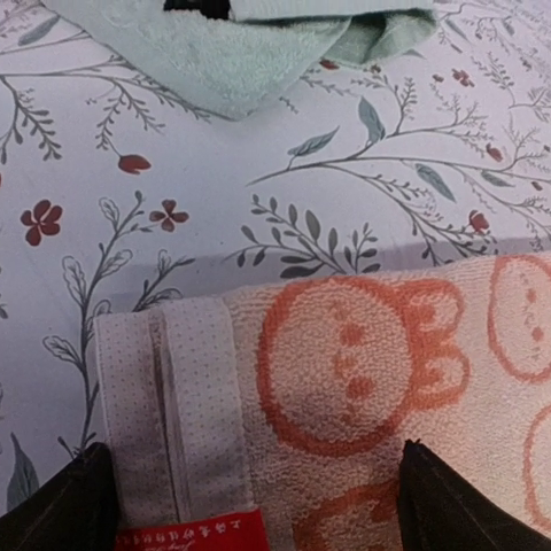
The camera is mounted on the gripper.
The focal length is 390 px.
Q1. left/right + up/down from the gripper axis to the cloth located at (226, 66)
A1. Left 0.5 in and up 4.0 in.

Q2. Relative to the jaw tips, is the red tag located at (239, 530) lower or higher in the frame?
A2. Lower.

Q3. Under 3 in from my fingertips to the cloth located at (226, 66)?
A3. No.

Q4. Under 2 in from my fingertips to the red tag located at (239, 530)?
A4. Yes.

